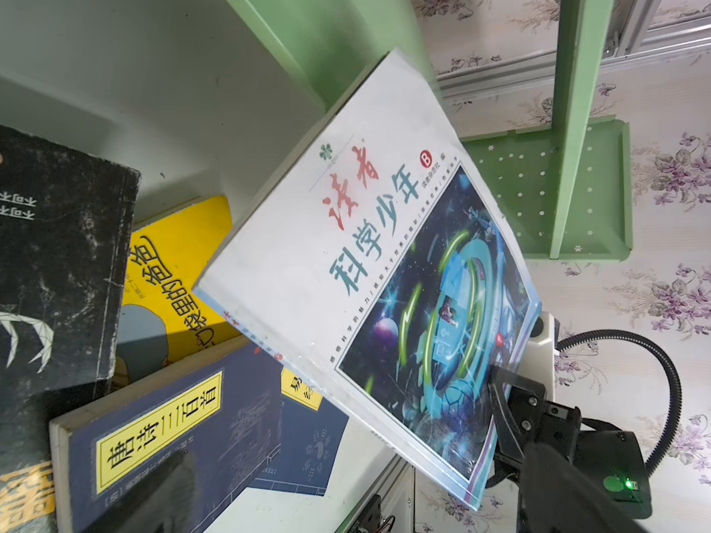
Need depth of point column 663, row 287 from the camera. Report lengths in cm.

58.9 centimetres.

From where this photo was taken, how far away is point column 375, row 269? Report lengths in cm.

19.2 centimetres.

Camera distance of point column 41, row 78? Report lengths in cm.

19.7 centimetres.

